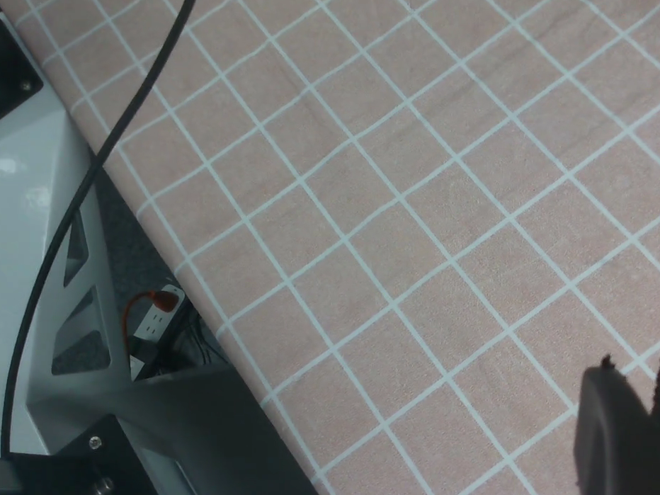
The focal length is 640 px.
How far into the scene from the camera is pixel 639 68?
0.36 meters

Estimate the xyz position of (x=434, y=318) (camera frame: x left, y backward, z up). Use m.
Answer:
(-0.056, -0.342, -0.038)

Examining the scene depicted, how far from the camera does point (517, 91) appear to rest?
1.231 ft

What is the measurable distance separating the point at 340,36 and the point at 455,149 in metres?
0.12

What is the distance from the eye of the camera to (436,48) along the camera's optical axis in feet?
1.31

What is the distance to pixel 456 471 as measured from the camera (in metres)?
0.31

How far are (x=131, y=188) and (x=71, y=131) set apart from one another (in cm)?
8.7

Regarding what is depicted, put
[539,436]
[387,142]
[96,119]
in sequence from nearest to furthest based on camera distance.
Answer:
[539,436], [387,142], [96,119]

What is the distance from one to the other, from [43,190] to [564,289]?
0.36 meters

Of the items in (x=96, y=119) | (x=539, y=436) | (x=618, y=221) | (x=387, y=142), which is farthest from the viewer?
(x=96, y=119)

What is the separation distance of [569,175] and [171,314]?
1.01 m

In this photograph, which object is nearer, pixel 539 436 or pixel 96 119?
pixel 539 436

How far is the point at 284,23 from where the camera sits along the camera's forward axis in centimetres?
43.8

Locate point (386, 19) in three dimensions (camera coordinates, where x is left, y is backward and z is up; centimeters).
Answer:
(-3.7, -41.8, 14.7)

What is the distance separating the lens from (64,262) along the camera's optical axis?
0.50 meters

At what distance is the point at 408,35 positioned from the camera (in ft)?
1.34

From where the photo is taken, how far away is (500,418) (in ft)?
1.03

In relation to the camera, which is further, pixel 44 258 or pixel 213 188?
pixel 44 258

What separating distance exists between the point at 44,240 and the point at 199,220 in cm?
15.3

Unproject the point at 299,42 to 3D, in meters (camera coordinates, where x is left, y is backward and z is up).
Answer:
(0.020, -0.429, 0.135)

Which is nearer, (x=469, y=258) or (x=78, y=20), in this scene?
(x=469, y=258)

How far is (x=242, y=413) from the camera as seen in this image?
0.72 metres

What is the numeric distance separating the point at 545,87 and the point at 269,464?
0.49 meters
